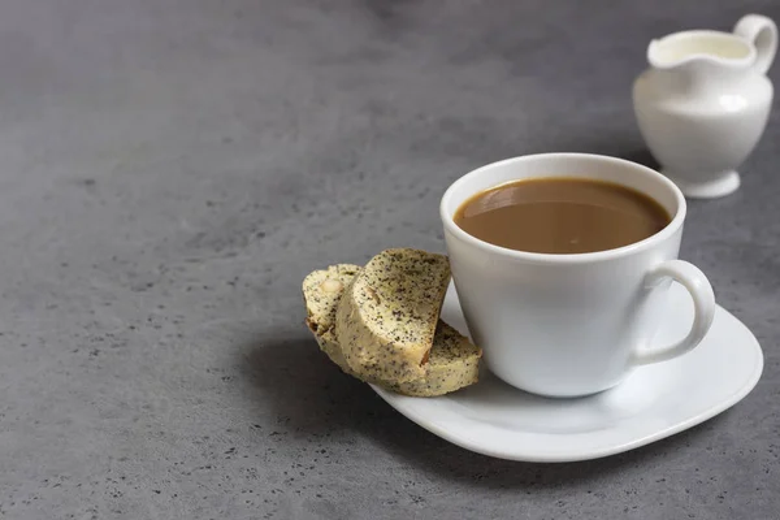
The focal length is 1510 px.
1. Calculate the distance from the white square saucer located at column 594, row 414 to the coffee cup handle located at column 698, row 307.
2.1 inches
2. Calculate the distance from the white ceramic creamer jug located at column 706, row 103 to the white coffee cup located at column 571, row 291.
9.6 inches
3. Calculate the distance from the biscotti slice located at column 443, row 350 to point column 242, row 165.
11.7 inches
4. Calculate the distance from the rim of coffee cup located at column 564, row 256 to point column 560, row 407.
2.4 inches
